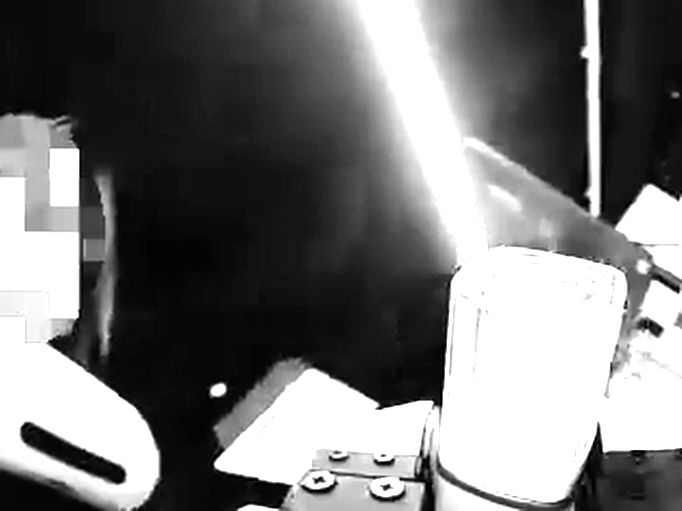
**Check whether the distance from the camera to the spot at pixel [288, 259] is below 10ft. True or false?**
True

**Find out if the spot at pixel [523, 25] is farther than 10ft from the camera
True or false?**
False

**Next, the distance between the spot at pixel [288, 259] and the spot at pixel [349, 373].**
4.1ft

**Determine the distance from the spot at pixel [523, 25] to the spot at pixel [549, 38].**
1.0ft

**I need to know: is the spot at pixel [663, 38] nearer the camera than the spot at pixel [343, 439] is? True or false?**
False

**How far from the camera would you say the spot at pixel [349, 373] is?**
10.9ft

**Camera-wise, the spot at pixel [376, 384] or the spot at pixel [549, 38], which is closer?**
The spot at pixel [549, 38]

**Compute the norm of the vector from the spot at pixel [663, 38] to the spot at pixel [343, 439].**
14.9ft

